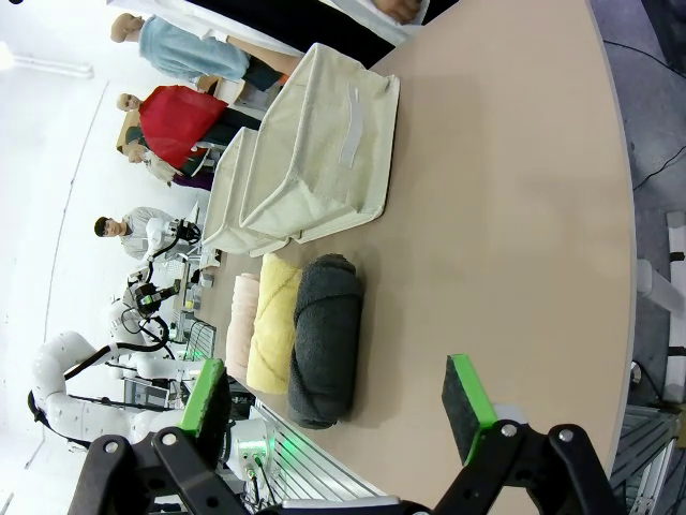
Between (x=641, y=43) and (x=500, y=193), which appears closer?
(x=500, y=193)

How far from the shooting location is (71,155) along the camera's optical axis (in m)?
4.586

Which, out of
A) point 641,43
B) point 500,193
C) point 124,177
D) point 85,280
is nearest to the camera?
point 500,193

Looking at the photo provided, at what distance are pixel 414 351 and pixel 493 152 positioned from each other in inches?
8.47

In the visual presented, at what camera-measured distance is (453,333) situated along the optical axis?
35.2cm

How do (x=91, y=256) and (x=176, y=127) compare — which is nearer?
(x=176, y=127)

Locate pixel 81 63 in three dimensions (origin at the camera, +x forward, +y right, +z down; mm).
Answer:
(4111, -3714, -2847)

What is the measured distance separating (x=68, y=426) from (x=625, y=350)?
115.0 cm

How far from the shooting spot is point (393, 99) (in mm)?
506

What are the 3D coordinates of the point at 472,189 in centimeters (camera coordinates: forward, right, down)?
(36.4, 12.6, -7.4)

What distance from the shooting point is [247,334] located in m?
0.764

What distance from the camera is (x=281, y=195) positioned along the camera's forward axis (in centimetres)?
48.5

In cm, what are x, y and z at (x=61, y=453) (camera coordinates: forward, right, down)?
(405.6, -404.0, 269.8)

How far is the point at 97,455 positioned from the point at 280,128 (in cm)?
69.8

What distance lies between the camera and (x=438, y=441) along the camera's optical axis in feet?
1.098

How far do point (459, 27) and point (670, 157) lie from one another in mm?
957

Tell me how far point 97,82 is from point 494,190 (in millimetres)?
6537

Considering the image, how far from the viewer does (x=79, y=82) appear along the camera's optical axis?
4559 millimetres

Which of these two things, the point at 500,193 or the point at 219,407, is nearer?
the point at 219,407

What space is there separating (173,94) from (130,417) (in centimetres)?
290.7

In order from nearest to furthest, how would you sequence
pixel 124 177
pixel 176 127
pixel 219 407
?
1. pixel 219 407
2. pixel 176 127
3. pixel 124 177

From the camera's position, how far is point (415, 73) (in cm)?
48.9

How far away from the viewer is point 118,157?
5095mm
